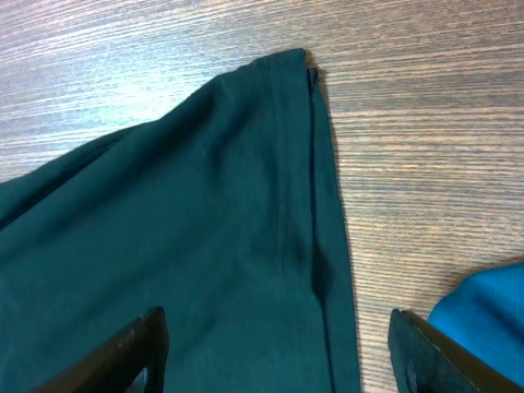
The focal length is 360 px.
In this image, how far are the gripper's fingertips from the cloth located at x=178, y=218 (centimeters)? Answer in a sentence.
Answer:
The cloth located at x=178, y=218 is located 13.9 centimetres from the end effector's fingertips.
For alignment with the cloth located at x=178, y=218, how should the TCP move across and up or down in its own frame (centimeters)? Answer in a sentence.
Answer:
To line the gripper up with the cloth located at x=178, y=218 in its own frame, it should move 6.6 centimetres left and 3.1 centimetres down.
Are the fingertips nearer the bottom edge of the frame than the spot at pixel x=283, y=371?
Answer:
No.
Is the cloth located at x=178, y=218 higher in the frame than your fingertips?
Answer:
Yes.
